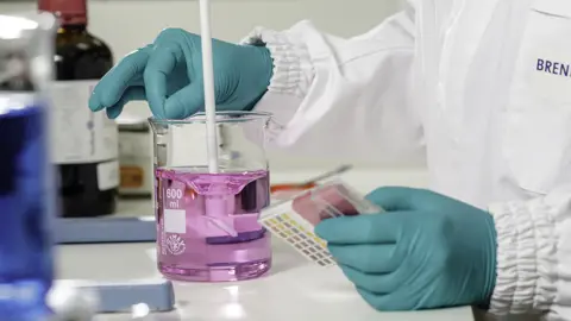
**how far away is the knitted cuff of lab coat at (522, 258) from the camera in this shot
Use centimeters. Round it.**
Around 103cm

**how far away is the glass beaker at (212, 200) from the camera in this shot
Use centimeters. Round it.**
Around 108cm

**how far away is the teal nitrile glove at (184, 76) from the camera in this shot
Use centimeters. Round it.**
Around 125cm

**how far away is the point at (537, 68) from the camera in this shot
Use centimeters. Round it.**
Around 122cm

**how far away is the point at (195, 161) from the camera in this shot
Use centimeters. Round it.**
Around 111cm

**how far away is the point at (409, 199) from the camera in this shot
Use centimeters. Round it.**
Around 105cm

